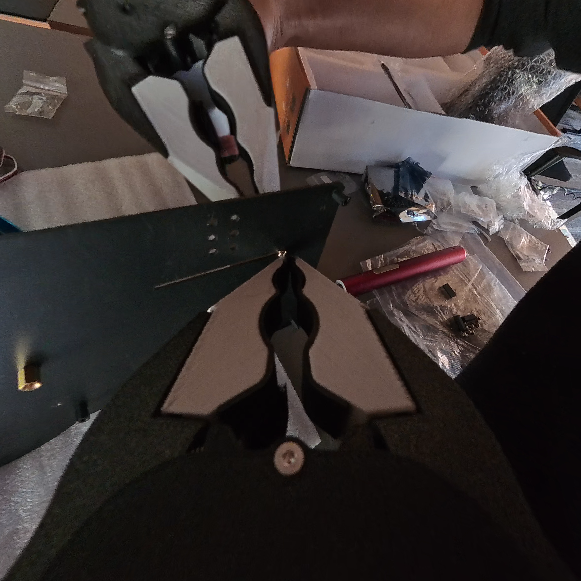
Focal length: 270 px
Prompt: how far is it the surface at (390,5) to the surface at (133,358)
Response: About 31.3 cm.

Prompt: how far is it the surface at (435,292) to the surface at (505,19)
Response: About 23.5 cm.

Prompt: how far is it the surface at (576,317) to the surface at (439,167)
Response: About 27.8 cm.

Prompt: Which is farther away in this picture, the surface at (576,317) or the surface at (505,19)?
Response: The surface at (505,19).

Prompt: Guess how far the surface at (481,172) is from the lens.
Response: About 35.9 cm.

